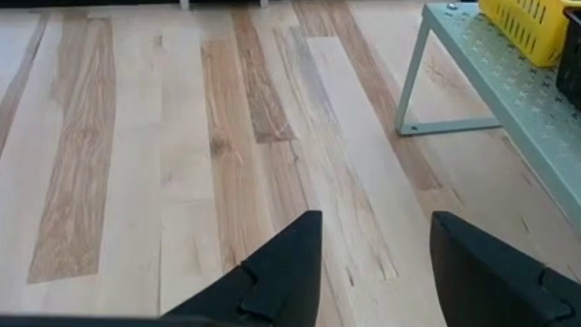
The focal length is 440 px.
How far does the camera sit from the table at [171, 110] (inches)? 18.4 in
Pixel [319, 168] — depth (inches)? 16.5 in
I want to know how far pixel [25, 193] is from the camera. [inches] 15.4 in
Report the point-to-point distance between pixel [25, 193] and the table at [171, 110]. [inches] 5.8 in
